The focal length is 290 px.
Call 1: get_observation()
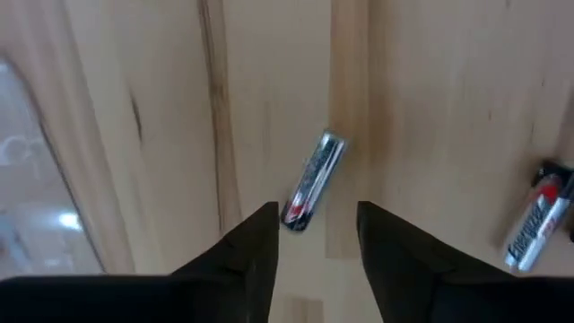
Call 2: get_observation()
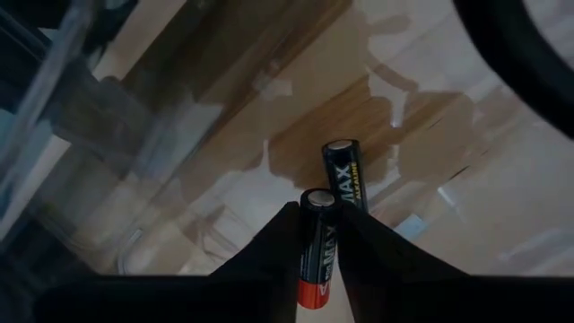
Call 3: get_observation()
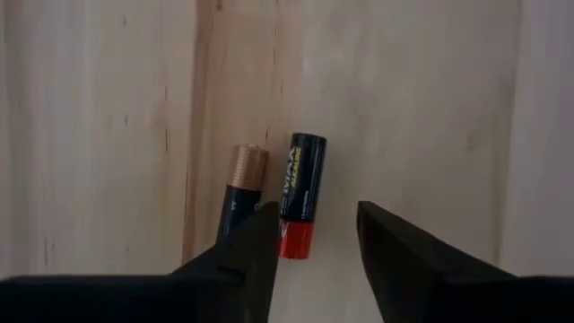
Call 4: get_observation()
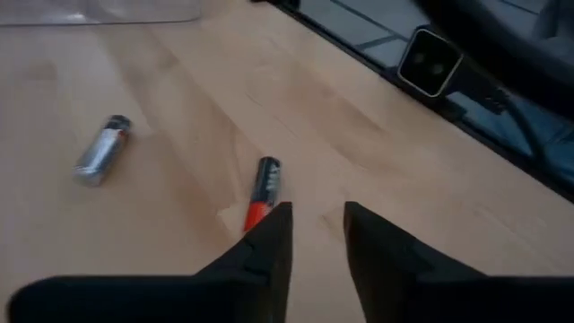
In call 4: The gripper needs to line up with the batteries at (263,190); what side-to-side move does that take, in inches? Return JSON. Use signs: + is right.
{"right_in": -1.0}
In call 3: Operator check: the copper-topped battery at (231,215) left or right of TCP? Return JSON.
{"result": "left"}
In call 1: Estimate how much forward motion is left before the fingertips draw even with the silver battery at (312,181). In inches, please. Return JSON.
{"result_in": 1.0}
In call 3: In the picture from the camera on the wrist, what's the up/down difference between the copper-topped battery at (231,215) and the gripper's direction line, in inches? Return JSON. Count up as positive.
{"up_in": -0.1}
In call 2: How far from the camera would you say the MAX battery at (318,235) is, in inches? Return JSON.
{"result_in": 3.7}
